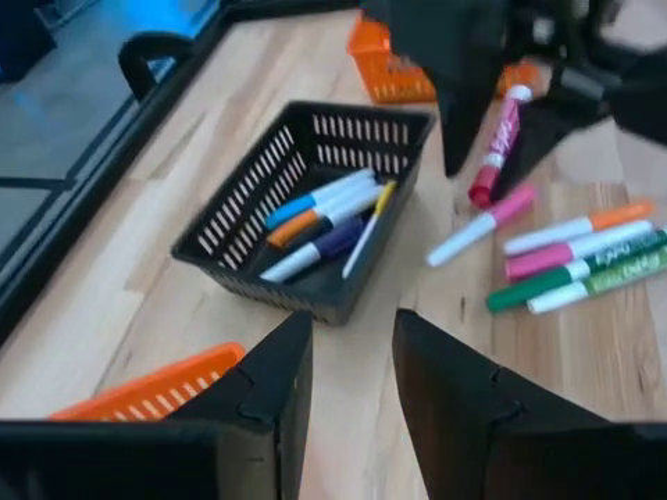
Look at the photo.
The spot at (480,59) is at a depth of 16.4 cm.
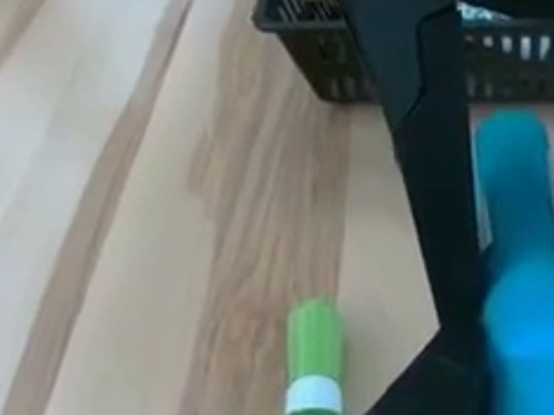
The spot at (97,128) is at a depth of 34.4 cm.
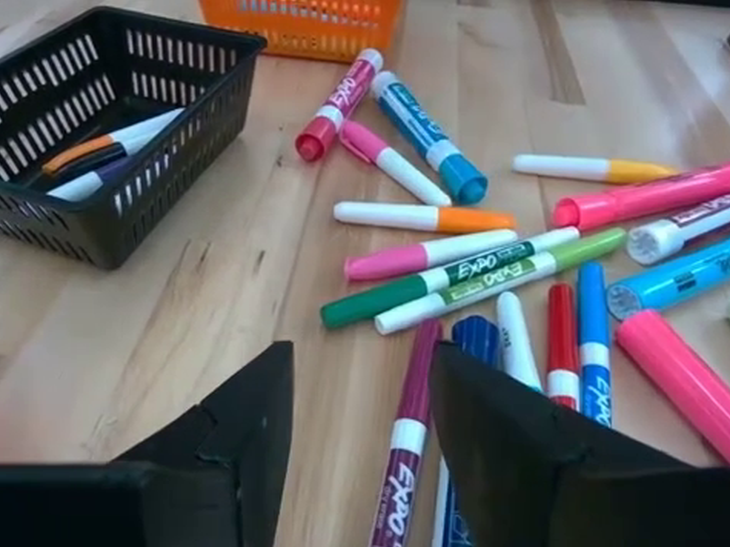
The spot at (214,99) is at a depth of 23.6 cm.
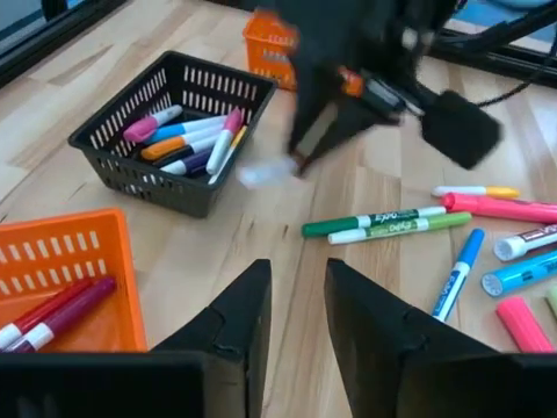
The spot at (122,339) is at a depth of 22.1 cm.
